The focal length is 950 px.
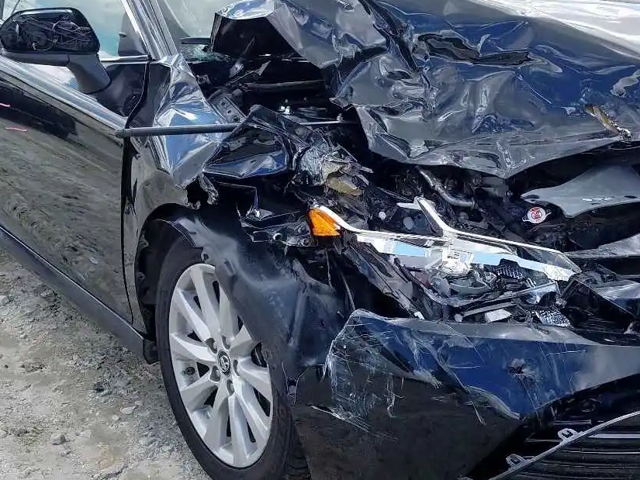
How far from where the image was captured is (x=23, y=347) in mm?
3852

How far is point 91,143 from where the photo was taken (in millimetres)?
3055

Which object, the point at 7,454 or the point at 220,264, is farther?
the point at 7,454

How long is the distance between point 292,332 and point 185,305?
59 cm

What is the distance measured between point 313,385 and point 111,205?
3.72 ft

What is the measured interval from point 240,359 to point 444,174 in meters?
0.74

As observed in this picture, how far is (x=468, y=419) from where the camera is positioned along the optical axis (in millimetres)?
1983

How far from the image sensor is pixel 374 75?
2506 mm

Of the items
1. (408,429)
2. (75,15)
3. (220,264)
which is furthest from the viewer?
(75,15)

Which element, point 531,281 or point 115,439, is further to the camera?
point 115,439

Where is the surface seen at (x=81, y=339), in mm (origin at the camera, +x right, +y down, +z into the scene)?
(-957, 400, 3890)

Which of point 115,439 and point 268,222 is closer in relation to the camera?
point 268,222

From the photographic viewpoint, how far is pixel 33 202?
3585 millimetres

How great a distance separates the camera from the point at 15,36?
116 inches

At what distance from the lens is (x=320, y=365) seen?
2.18 m

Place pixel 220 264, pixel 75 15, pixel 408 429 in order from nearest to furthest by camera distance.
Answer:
pixel 408 429, pixel 220 264, pixel 75 15

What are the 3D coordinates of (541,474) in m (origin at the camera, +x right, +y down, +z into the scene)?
(0.47, 0.50, 1.99)

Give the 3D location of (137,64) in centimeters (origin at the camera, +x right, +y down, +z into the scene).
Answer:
(-55, -53, 292)

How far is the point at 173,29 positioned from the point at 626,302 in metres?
1.67

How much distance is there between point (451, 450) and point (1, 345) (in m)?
2.42

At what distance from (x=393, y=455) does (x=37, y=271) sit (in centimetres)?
209

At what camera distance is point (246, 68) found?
2.82 meters

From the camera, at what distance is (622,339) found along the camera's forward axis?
1.98 meters
